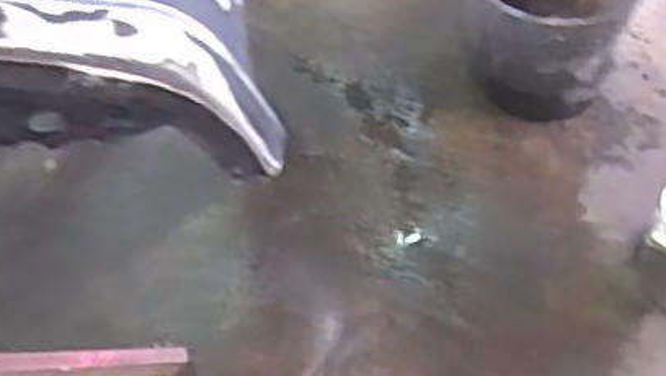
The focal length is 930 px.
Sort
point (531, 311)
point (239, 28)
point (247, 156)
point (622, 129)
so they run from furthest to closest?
point (622, 129) → point (531, 311) → point (239, 28) → point (247, 156)

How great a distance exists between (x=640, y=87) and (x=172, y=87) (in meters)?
1.049

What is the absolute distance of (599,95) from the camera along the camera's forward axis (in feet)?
5.281

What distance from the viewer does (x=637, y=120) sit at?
1611 mm

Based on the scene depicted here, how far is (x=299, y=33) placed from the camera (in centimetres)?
176.2

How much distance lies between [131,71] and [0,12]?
0.373 feet

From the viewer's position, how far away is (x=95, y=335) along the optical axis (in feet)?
4.798

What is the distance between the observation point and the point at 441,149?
1567 millimetres

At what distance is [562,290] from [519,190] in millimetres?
176

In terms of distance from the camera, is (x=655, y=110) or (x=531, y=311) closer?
(x=531, y=311)

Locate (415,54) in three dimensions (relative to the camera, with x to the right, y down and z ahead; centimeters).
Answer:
(15.6, -25.0, 173.5)

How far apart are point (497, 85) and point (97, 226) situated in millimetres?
695

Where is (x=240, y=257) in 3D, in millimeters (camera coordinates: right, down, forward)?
(-142, 109, 1499)

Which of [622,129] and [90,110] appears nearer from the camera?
[90,110]

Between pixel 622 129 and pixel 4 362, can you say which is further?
pixel 622 129

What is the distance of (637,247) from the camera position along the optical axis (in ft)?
4.778

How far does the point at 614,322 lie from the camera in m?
1.407

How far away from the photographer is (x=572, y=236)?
1.471 metres

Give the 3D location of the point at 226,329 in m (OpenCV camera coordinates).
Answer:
(-0.161, 0.216, 1.463)

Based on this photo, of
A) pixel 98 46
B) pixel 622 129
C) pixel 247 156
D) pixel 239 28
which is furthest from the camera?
pixel 622 129

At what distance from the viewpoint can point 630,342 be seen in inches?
54.61

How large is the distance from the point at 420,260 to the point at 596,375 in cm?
32.7

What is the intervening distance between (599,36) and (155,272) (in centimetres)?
78.0
